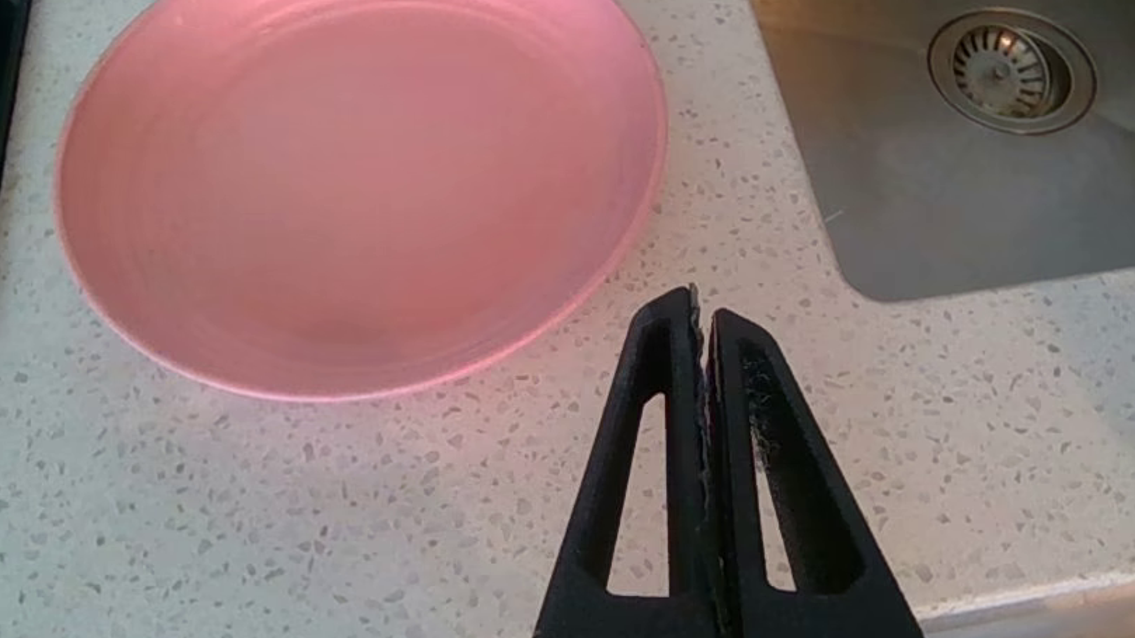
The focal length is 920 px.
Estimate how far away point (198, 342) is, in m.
0.272
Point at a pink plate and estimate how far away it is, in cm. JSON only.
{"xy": [359, 146], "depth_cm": 32.9}
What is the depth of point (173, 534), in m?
0.268
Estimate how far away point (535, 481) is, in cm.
27.2
